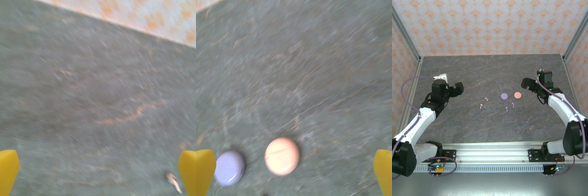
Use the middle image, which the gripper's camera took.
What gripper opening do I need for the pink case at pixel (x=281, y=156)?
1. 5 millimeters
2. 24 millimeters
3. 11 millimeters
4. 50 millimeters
4
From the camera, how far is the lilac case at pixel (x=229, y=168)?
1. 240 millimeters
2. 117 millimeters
1
